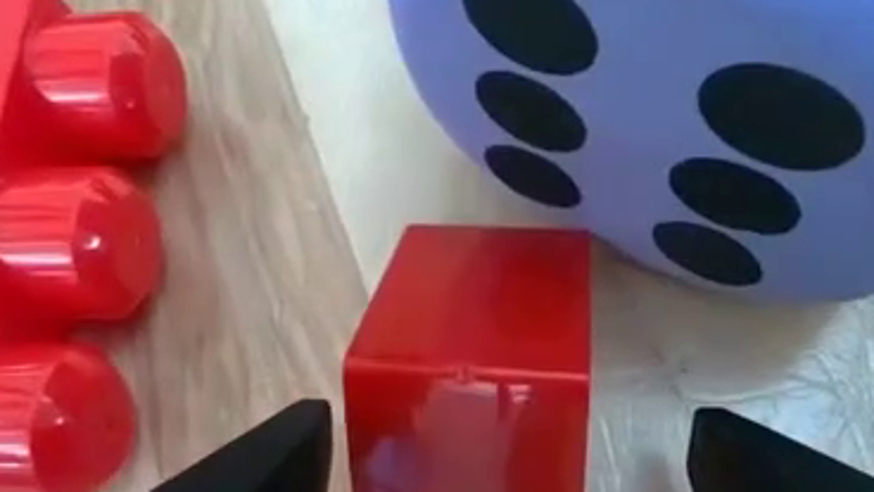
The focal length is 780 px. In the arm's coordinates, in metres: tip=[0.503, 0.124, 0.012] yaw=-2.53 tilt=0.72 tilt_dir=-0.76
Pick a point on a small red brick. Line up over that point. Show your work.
Small red brick: pixel (464, 424)
Where the gripper would land: (515, 436)
Gap right in the image ≈ -0.006 m
Gap up in the image ≈ 0.000 m
Image right, in the arm's axes = (cos(yaw), sin(yaw)) = (cos(-2.53), sin(-2.53)) = (-0.819, -0.574)
Image up, in the arm's axes = (-sin(yaw), cos(yaw)) = (0.574, -0.819)
Move = gap right × image right + gap up × image up = -0.006 × (-0.819, -0.574) + 0.000 × (0.574, -0.819) = (0.005, 0.003) m
Target = tip + move = (0.503, 0.124) + (0.005, 0.003) = (0.508, 0.127) m
Length of the move = √(0.005² + 0.003²) = 0.006 m
Lined up before moving (within 0.02 m)? 0.006 < 0.02, so yes
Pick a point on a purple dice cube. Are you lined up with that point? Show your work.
Purple dice cube: pixel (761, 51)
Where the gripper would land: (515, 436)
Gap right in the image ≈ 0.027 m
Gap up in the image ≈ 0.028 m
Image right, in the arm's axes = (cos(yaw), sin(yaw)) = (cos(-2.53), sin(-2.53)) = (-0.819, -0.574)
Image up, in the arm's axes = (-sin(yaw), cos(yaw)) = (0.574, -0.819)
Move = gap right × image right + gap up × image up = 0.027 × (-0.819, -0.574) + 0.028 × (0.574, -0.819) = (-0.006, -0.038) m
Target = tip + move = (0.503, 0.124) + (-0.006, -0.038) = (0.497, 0.086) m
Length of the move = √((-0.006)² + (-0.038)²) = 0.038 m
Lined up (within 0.02 m)? 0.038 ≥ 0.02, so no
